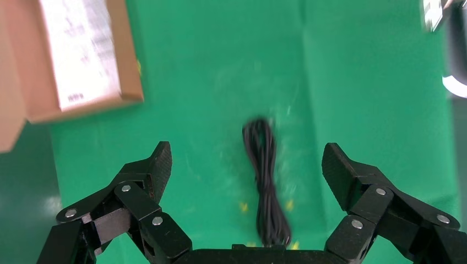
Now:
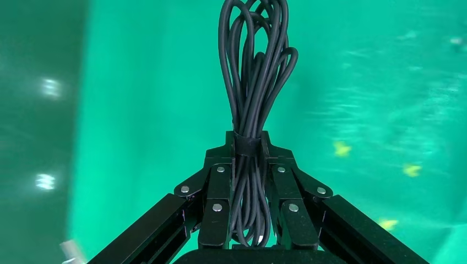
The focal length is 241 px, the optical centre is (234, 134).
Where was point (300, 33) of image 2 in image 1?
[185, 148]
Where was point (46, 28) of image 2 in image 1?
[27, 196]
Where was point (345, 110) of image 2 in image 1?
[233, 185]
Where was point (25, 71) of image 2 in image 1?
[18, 232]
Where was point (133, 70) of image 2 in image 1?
hidden
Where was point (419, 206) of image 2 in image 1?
[307, 230]
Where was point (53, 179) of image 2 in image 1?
out of view
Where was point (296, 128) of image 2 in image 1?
[209, 207]
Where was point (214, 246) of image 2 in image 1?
on the gripper
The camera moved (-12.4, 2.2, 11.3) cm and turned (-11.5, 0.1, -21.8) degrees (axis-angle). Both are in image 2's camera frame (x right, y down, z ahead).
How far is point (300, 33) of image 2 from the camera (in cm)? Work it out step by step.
In image 1: (185, 148)
Lens distortion: small
Corrected for the turn = (185, 148) rotated by (11.5, -0.1, 21.8) degrees = (191, 81)
Parallax in x = 191 - 300 = -109 px
Pixels from centre = 191 - 234 = -43 px
Depth = (focal length · move right - pixels from centre · move ahead) / parallax = (241 · (-12.4) - (-43) · 11.3) / (-109) = (-2988.4 - (-485.9)) / (-109) = -2502.5 / (-109) = 23.0 cm
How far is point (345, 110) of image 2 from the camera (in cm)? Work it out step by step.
In image 1: (233, 185)
Lens distortion: small
Corrected for the turn = (233, 185) rotated by (11.5, -0.1, 21.8) degrees = (223, 133)
Parallax in x = 223 - 345 = -122 px
Pixels from centre = 223 - 234 = -11 px
Depth = (focal length · move right - pixels from centre · move ahead) / parallax = (241 · (-12.4) - (-11) · 11.3) / (-122) = (-2988.4 - (-124.3)) / (-122) = -2864.1 / (-122) = 23.5 cm
